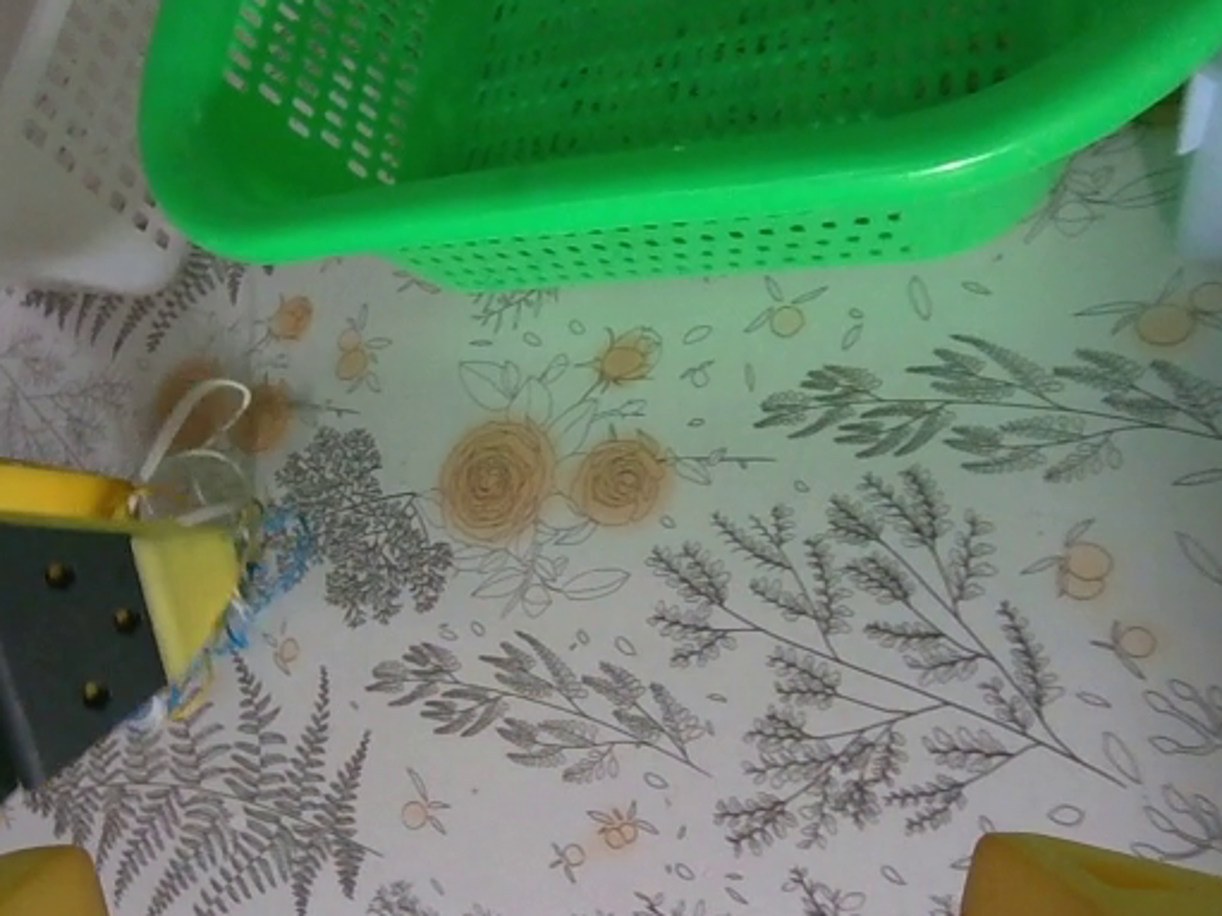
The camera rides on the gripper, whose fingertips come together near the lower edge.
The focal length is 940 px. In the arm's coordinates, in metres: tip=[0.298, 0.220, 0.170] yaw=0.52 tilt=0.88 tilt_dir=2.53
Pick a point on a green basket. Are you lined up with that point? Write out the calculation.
Green basket: pixel (486, 125)
Where the gripper would land if it went straight down: (824, 862)
Gap right in the picture ≈ -0.084 m
Gap up in the picture ≈ 0.244 m
Picture right, in the arm's axes = (cos(yaw), sin(yaw)) = (cos(0.52), sin(0.52)) = (0.868, 0.497)
Picture up, in the arm's axes = (-sin(yaw), cos(yaw)) = (-0.497, 0.868)
Move = gap right × picture right + gap up × picture up = -0.084 × (0.868, 0.497) + 0.244 × (-0.497, 0.868) = (-0.194, 0.170) m
New position = tip + move = (0.298, 0.220) + (-0.194, 0.170) = (0.104, 0.390) m
Length of the move = √((-0.194)² + 0.170²) = 0.258 m
Lined up (within 0.02 m)? 0.258 ≥ 0.02, so no
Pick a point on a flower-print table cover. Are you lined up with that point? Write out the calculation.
Flower-print table cover: pixel (721, 599)
Where the gripper would land if it went straight down: (824, 862)
Gap right in the picture ≈ -0.019 m
Gap up in the picture ≈ 0.067 m
Picture right, in the arm's axes = (cos(yaw), sin(yaw)) = (cos(0.52), sin(0.52)) = (0.868, 0.497)
Picture up, in the arm's axes = (-sin(yaw), cos(yaw)) = (-0.497, 0.868)
Move = gap right × picture right + gap up × picture up = -0.019 × (0.868, 0.497) + 0.067 × (-0.497, 0.868) = (-0.050, 0.049) m
New position = tip + move = (0.298, 0.220) + (-0.050, 0.049) = (0.248, 0.269) m
Length of the move = √((-0.050)² + 0.049²) = 0.070 m
Lined up (within 0.02 m)? 0.070 ≥ 0.02, so no
